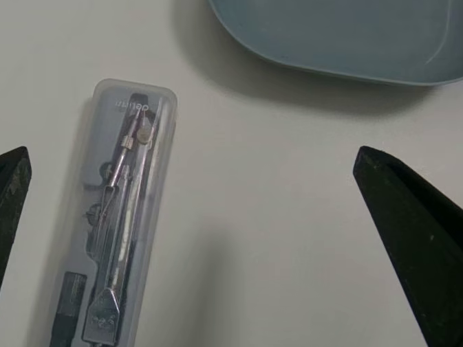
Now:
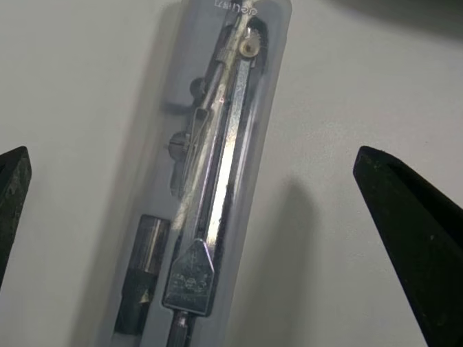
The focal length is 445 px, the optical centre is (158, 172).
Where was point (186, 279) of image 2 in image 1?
[99, 319]
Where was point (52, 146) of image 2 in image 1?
hidden
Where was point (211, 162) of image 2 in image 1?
[118, 227]
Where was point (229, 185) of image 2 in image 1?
[132, 245]
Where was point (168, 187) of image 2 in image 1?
[85, 249]
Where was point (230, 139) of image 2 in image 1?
[132, 208]
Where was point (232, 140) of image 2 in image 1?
[133, 209]
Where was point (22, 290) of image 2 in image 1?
out of view
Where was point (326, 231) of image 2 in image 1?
[213, 274]
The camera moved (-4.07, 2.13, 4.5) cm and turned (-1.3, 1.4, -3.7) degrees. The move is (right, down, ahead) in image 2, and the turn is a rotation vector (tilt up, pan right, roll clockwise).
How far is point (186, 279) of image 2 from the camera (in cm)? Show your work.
Match in image 1: (99, 319)
Lens distortion: small
Corrected for the turn = (99, 319) rotated by (1.3, -1.4, 3.7) degrees = (79, 304)
Shift in x = 79 − 186 = -107 px
Pixels from centre = 79 − 158 = -79 px
Depth = (focal length × move right − pixels from centre × move ahead) ÷ shift = (445 × (-4.07) − (-79) × 4.5) ÷ (-107) = (-1811.15 − (-355.5)) ÷ (-107) = -1455.65 ÷ (-107) = 13.6 cm
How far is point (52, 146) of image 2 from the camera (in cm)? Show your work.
Match in image 1: hidden, so can't triangulate
Depth ≈ 15.8 cm
